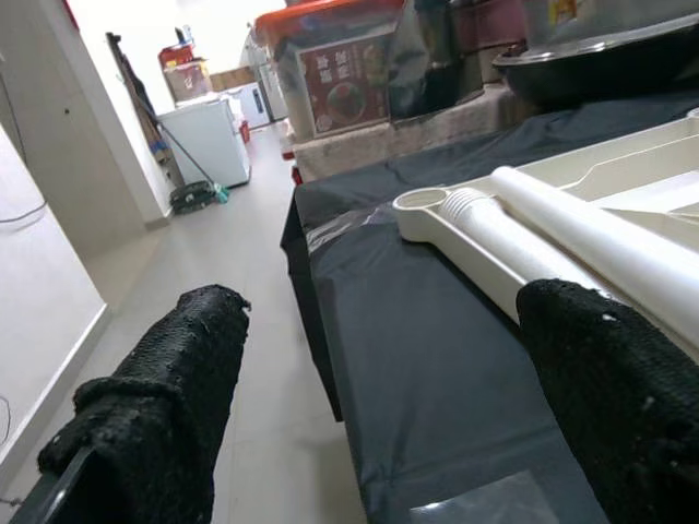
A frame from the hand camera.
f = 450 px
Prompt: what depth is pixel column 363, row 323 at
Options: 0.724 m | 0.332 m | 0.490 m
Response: 0.332 m

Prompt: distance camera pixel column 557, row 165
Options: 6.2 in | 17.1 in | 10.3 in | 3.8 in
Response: 17.1 in

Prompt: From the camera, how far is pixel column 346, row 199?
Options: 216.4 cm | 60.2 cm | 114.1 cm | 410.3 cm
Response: 60.2 cm

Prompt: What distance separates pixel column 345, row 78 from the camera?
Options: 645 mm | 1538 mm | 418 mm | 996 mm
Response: 996 mm

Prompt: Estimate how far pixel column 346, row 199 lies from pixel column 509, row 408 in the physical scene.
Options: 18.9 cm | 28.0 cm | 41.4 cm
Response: 41.4 cm

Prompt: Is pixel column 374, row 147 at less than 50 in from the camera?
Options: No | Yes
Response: Yes

